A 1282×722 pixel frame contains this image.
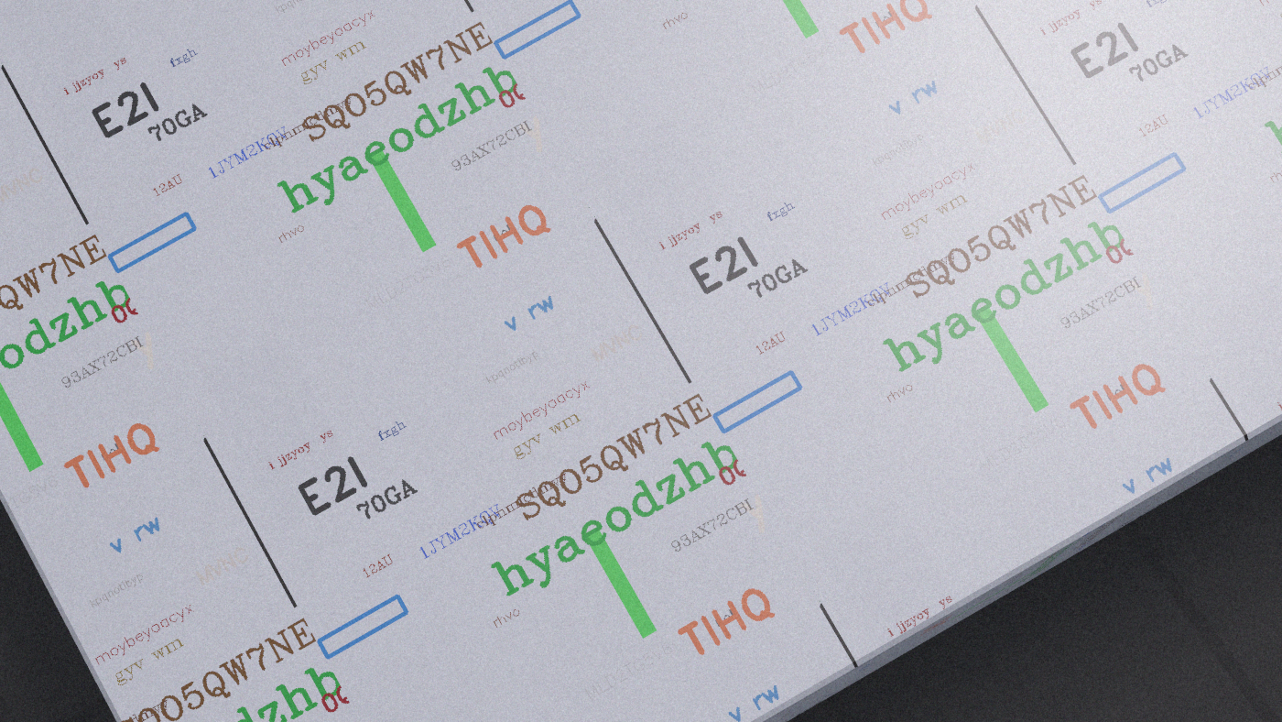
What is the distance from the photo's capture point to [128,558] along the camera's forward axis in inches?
14.27

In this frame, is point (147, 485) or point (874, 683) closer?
point (147, 485)

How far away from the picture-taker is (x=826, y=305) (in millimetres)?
367

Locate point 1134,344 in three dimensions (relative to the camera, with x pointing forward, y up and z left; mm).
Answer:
(365, 2, -71)

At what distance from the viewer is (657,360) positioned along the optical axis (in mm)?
366

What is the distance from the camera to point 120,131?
0.375m

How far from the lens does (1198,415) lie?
0.362 m

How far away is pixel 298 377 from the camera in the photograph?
367 mm

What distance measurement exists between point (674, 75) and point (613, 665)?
3.42 inches

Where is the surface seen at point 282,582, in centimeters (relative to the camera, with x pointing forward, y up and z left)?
(36.1, -3.1, 5.1)

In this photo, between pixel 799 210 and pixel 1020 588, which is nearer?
pixel 799 210

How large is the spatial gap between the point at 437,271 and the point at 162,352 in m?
0.041

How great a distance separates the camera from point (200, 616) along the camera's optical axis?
36.1cm

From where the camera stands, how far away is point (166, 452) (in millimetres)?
365

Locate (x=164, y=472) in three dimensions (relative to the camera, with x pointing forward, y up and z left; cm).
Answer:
(36.5, -1.6, 6.8)

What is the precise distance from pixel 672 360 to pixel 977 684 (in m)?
0.087

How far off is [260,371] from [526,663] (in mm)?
57

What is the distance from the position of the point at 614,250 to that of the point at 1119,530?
10.5cm

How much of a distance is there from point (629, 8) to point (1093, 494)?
0.098 m

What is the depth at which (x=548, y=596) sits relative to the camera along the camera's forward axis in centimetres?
36.0
